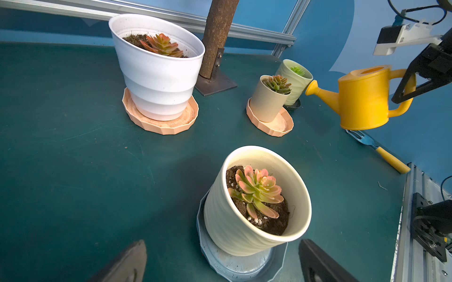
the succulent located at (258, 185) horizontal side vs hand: right
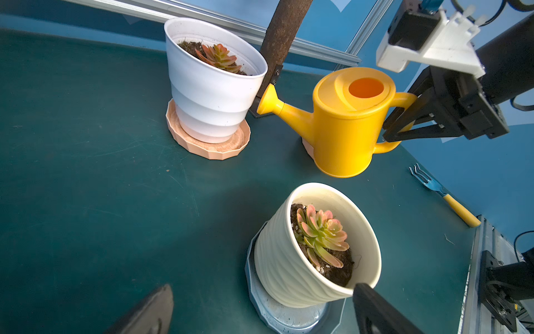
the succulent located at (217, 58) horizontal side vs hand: left
